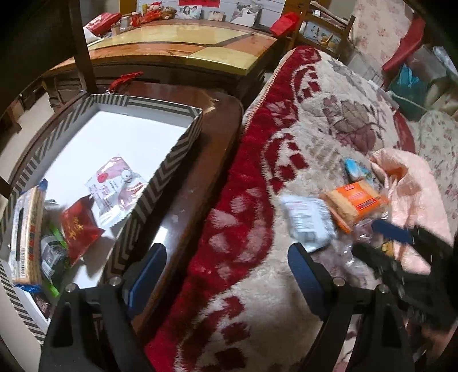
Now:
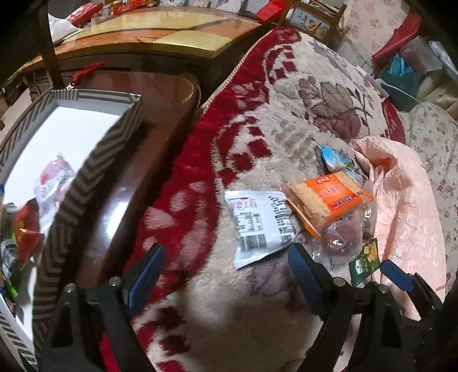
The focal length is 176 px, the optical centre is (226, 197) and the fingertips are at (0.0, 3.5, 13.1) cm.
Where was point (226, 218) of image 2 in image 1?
[279, 218]
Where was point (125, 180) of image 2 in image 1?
[191, 184]
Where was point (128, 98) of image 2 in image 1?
[188, 110]
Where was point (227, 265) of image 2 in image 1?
[284, 256]
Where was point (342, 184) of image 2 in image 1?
[364, 191]
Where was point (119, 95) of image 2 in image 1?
[177, 106]
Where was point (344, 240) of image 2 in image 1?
[369, 234]
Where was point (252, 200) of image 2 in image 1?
[304, 204]
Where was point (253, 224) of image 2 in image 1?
[306, 223]
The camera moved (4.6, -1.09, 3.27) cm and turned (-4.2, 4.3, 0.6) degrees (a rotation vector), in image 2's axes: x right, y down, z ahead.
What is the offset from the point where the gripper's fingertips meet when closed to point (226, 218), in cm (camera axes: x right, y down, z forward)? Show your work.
Match in image 1: (279, 218)
Lens distortion: small
Without the rotation = (279, 218) rotated by (4.2, -4.3, -0.6) degrees = (265, 204)
Parallax in x = 265 − 226 = 39 px
Pixels from centre = 265 − 226 = 39 px
Depth = (focal length × move right − pixels from centre × move ahead) / parallax = (176 × 4.6 − 39 × 3.27) / 39 = (809.6 − 127.53) / 39 = 682.07 / 39 = 17.5 cm
Right of the camera = (x − centre x) × depth / focal length = (226 − 226) × 17.5 / 176 = 0.0 cm
Down from the camera = (y − centre y) × depth / focal length = (218 − 197) × 17.5 / 176 = 2.1 cm
Offset = (right, down, depth) − fingertips = (0.0, 2.1, 17.5) − (0.0, 3.5, 13.1) = (0.0, -1.4, 4.4) cm
Between the fingers? no
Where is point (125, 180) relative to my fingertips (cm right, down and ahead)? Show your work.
Match in image 1: (191, 184)
Lens distortion: too large to triangulate
Estimated depth ≈ 14.8 cm
Right of the camera ≈ -9.6 cm
Down from the camera ≈ -1.6 cm
Offset = (right, down, depth) − fingertips = (-9.6, -1.6, 14.8) − (0.0, 3.5, 13.1) = (-9.6, -5.1, 1.7) cm
Between the fingers? no
